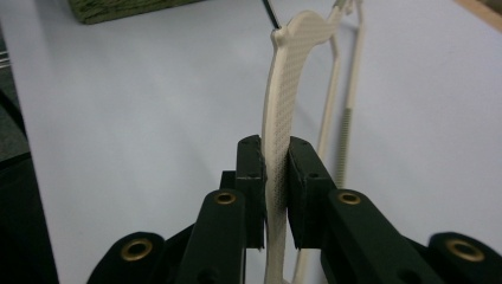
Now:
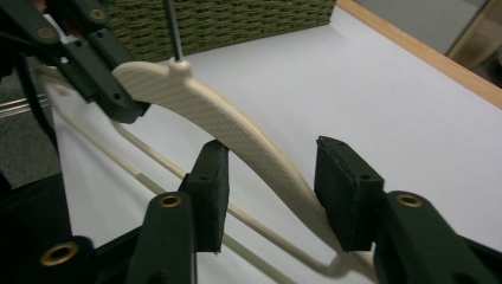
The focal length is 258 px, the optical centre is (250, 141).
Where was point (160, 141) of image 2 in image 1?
[167, 121]
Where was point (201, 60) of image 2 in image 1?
[212, 11]
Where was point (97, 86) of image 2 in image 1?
moved
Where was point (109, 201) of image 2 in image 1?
[104, 209]
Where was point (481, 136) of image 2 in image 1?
out of view
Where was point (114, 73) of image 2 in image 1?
moved
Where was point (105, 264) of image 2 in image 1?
on the gripper
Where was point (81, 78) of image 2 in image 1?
moved
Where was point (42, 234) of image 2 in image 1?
[21, 230]
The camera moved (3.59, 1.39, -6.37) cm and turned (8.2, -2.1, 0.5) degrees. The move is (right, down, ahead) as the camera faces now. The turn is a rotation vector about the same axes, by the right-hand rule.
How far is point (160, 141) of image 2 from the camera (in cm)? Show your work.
In image 1: (167, 121)
Lens distortion: small
With the camera's turn undone = (167, 121) rotated by (-8.2, 2.1, -0.5) degrees = (177, 159)
Disparity in y = 159 - 141 = 18 px
Pixels from centre = 159 - 141 = 18 px
Depth = (focal length · move down - pixels from centre · move ahead) / disparity = (258 · 1.39 - 18 · (-6.37)) / 18 = (358.62 - (-114.66)) / 18 = 473.28 / 18 = 26.3 cm
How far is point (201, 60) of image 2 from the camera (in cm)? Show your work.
In image 1: (212, 11)
Lens distortion: small
With the camera's turn undone = (212, 11) rotated by (-8.2, 2.1, -0.5) degrees = (223, 55)
Disparity in x = 223 - 201 = 22 px
Pixels from centre = 223 - 250 = -27 px
Depth = (focal length · move right - pixels from centre · move ahead) / disparity = (258 · 3.59 - (-27) · (-6.37)) / 22 = (926.22 - 171.99) / 22 = 754.23 / 22 = 34.3 cm
